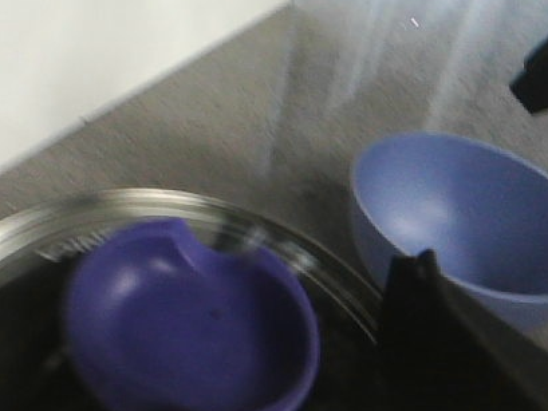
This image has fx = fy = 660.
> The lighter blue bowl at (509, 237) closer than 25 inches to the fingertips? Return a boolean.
True
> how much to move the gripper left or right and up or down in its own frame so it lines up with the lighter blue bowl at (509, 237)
Right by 8.6 inches and down by 6.5 inches
